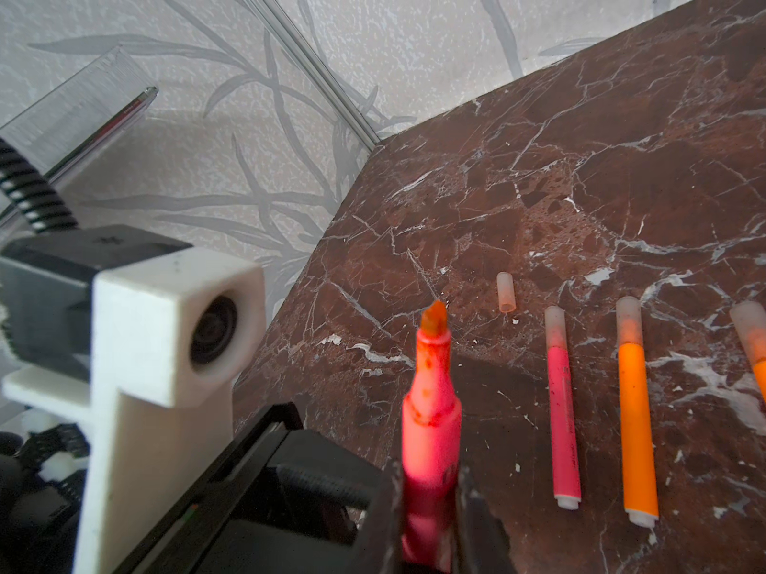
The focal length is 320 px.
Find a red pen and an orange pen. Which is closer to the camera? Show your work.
Red pen: at (431, 415), depth ≈ 7.7 cm
Orange pen: at (641, 503), depth ≈ 17.5 cm
Compare the depths: 7.7 < 17.5
Closer: red pen
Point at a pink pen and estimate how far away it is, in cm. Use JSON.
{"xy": [568, 493], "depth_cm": 19.7}
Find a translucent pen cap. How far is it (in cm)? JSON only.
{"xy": [749, 317], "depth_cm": 19.0}
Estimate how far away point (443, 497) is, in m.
0.083
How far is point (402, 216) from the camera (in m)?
0.525
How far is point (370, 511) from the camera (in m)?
0.072
